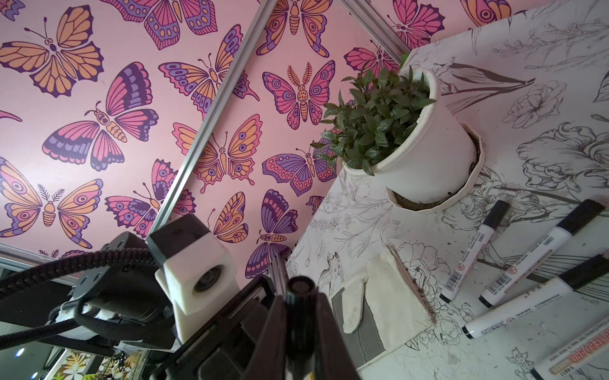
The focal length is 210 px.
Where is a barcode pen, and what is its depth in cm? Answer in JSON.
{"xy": [471, 253], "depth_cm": 26.6}
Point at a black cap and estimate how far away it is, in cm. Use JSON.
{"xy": [301, 289], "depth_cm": 8.5}
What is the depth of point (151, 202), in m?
0.624
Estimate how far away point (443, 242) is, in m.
0.311
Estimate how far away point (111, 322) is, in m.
0.179
